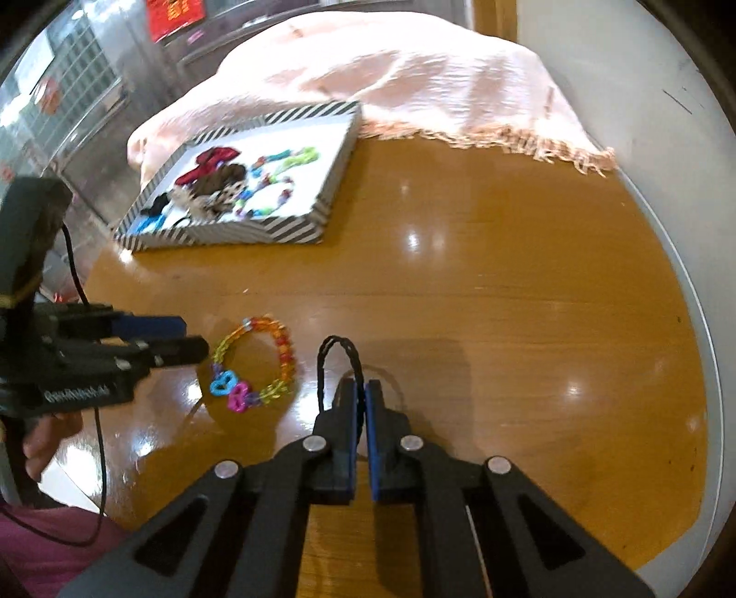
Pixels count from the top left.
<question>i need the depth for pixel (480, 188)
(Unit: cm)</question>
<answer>23 cm, roughly.</answer>
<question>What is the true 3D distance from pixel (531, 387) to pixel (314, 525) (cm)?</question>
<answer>16 cm</answer>
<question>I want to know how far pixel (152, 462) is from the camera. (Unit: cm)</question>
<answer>I'd estimate 17 cm.</answer>
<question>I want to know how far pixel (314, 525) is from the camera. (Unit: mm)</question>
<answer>Roughly 135 mm from the viewpoint.</answer>
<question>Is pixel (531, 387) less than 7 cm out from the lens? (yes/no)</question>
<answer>No.</answer>
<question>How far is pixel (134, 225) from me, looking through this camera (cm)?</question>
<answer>Approximately 31 cm.</answer>
